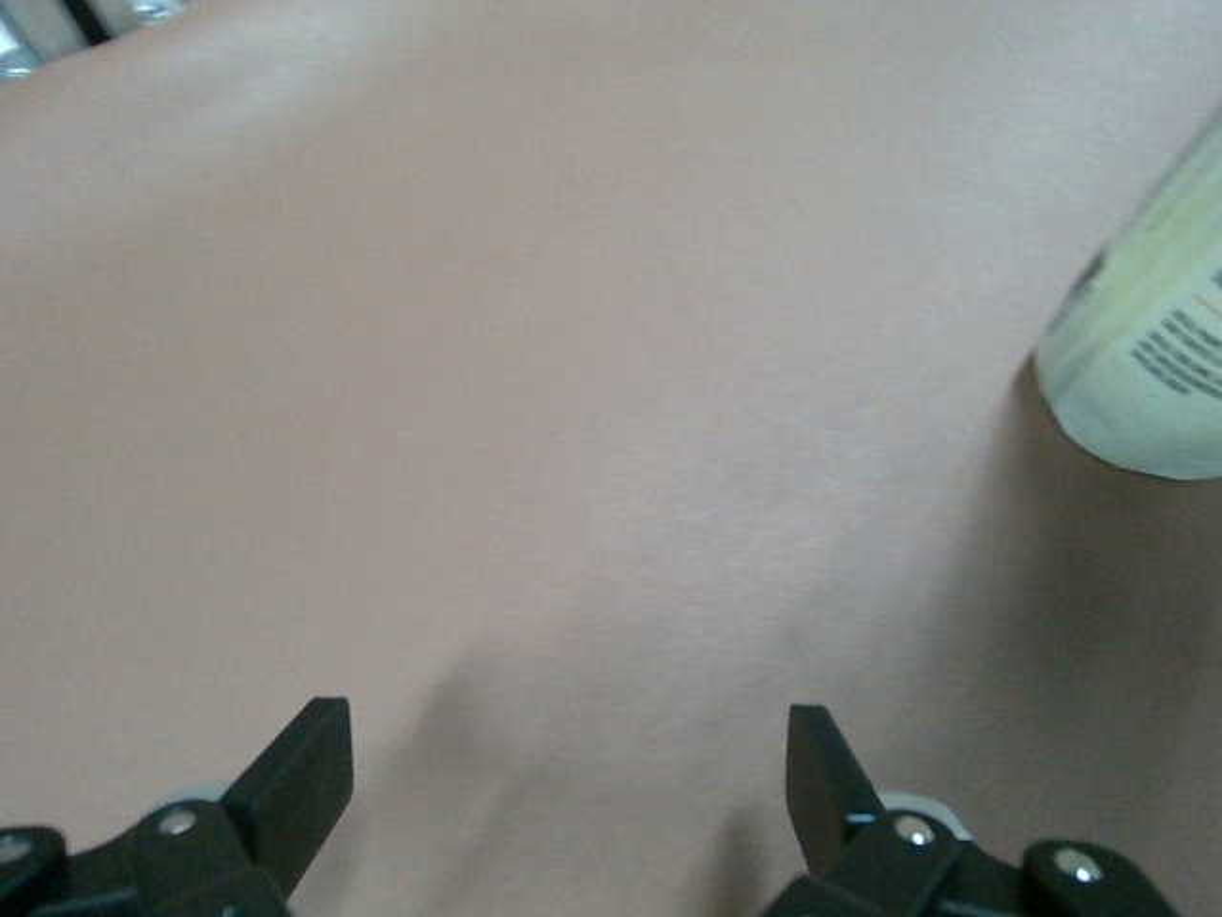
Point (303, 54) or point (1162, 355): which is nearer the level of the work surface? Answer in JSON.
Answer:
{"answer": "point (303, 54)"}
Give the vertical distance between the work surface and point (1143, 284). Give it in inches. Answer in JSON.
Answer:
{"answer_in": 2.0}
